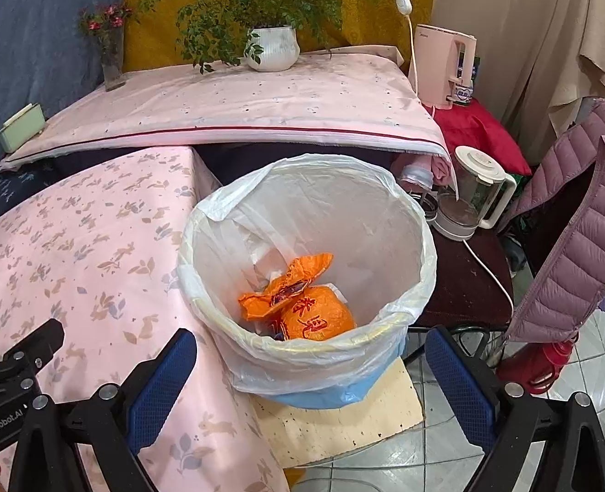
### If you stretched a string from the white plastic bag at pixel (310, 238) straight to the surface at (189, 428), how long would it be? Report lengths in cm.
~31.8 centimetres

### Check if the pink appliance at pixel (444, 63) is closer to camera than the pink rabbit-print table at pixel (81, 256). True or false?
False.

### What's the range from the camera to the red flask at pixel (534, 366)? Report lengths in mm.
Its depth is about 632 millimetres.

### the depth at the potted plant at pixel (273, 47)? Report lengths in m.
Its depth is about 0.640 metres.

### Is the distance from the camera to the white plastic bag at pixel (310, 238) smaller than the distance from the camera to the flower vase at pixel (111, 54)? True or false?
True.

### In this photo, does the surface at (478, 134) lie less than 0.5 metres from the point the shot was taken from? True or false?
False.

